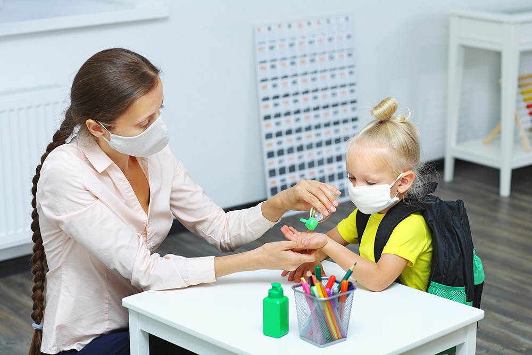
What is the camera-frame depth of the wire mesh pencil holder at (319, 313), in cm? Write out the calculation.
Opposite edges: (291, 288), (356, 288)
Physical size parallel to the image plane ≈ 12.0 cm
Size in the image = 356 - 291 = 65 px
Focal length ≈ 1310 px
Distance from the camera = focal length * physical size / size in the image = 1310 * 12.0 / 65 = 241.8 cm
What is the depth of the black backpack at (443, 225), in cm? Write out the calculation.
Opposite edges: (357, 241), (472, 241)
Physical size parallel to the image plane ≈ 24.4 cm
Size in the image = 472 - 357 = 115 px
Distance from the camera = focal length * physical size / size in the image = 1310 * 24.4 / 115 = 277.9 cm
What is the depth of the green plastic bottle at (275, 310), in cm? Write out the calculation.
Opposite edges: (275, 282), (275, 338)
Physical size parallel to the image plane ≈ 10.5 cm
Size in the image = 338 - 282 = 56 px
Distance from the camera = focal length * physical size / size in the image = 1310 * 10.5 / 56 = 245.6 cm
